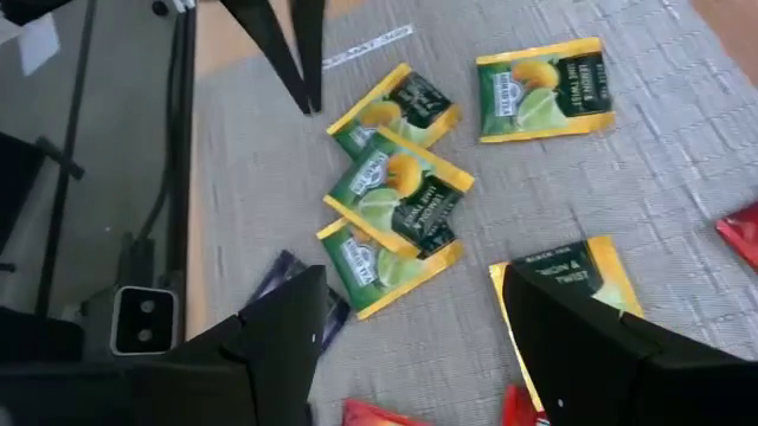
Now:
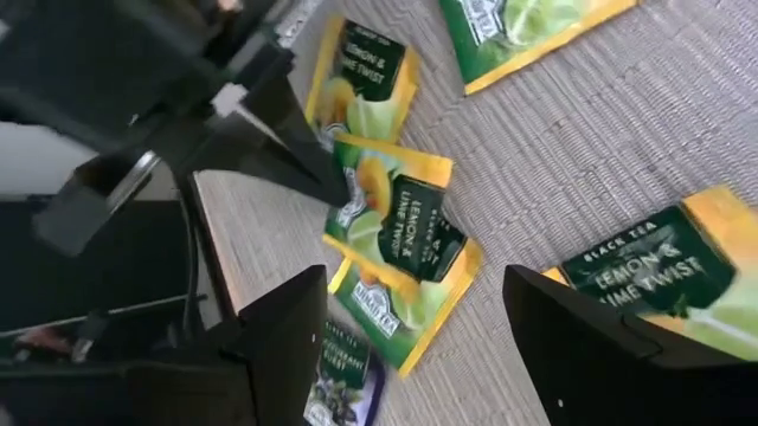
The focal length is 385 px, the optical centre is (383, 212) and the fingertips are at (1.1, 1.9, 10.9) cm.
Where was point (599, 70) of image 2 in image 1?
[561, 158]
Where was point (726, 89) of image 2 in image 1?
[621, 190]
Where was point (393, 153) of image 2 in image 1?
[429, 159]
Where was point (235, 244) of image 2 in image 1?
[215, 175]
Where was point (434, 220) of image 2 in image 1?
[447, 210]
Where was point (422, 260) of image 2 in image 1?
[429, 234]
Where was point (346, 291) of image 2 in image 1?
[335, 241]
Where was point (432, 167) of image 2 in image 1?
[459, 177]
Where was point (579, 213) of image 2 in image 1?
[529, 233]
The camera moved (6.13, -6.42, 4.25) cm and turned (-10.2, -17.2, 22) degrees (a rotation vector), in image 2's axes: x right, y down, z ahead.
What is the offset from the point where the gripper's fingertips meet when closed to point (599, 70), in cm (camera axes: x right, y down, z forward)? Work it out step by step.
In image 1: (561, 158)
Lens distortion: small
Without the rotation = (561, 158) rotated by (10.2, 17.2, -22) degrees = (684, -42)
Disparity in y = -42 - 70 = -112 px
Pixels from centre = -42 - 212 = -254 px
Depth = (focal length × move down - pixels from centre × move ahead) / disparity = (385 × (-6.42) - (-254) × 4.25) / (-112) = (-2471.7 - (-1079.5)) / (-112) = -1392.2 / (-112) = 12.4 cm
Right of the camera = (x - centre x) × depth / focal length = (599 - 383) × 12.4 / 385 = 7.0 cm
Down from the camera = (y - centre y) × depth / focal length = (70 - 212) × 12.4 / 385 = -4.6 cm
From the fingertips = (right, down, depth) - fingertips = (7.0, -4.6, 12.4) - (1.1, 1.9, 10.9) = (5.9, -6.5, 1.5) cm
Between the fingers? no
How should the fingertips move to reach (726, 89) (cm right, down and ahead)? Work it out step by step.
In image 1: (621, 190)
Lens distortion: small
Without the rotation = (621, 190) rotated by (10.2, 17.2, -22) degrees = (790, -44)
Disparity in y = -44 - 89 = -133 px
Pixels from centre = -44 - 212 = -256 px
Depth = (focal length × move down - pixels from centre × move ahead) / disparity = (385 × (-6.42) - (-256) × 4.25) / (-133) = (-2471.7 - (-1088)) / (-133) = -1383.7 / (-133) = 10.4 cm
Right of the camera ≈ 9.4 cm
Down from the camera ≈ -3.4 cm
From the fingertips = (right, down, depth) - fingertips = (9.4, -3.4, 10.4) - (1.1, 1.9, 10.9) = (8.3, -5.3, -0.5) cm
Between the fingers? no
